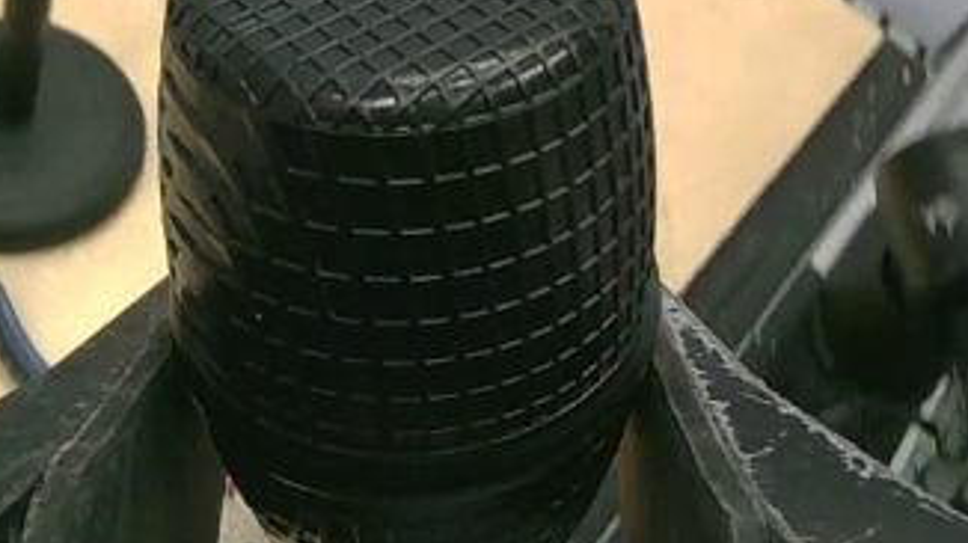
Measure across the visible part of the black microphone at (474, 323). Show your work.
Real size ≈ 4.0 cm
Edges: (178, 330), (653, 319)
Size in pixels = sqrt((653 - 178)^2 + (330 - 319)^2) = 475 px
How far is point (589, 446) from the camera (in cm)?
11.1
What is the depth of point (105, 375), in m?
0.105
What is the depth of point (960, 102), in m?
0.767
